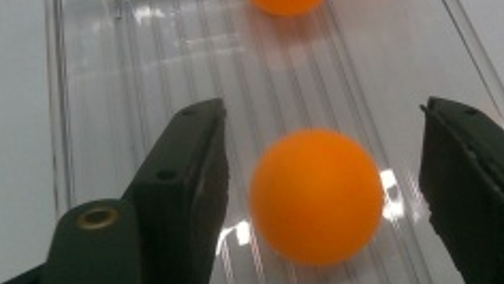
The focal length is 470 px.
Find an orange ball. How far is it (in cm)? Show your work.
Location: (315, 197)
Endpoints: (317, 129), (317, 263)
Size in pixels = 263 - 129 = 134 px
Actual size ≈ 4.0 cm
Depth = focal length × actual size / size in pixels = 470 × 4.0 / 134 = 14.0 cm
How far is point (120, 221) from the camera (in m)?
0.07
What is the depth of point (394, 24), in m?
0.21
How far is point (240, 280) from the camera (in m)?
0.16
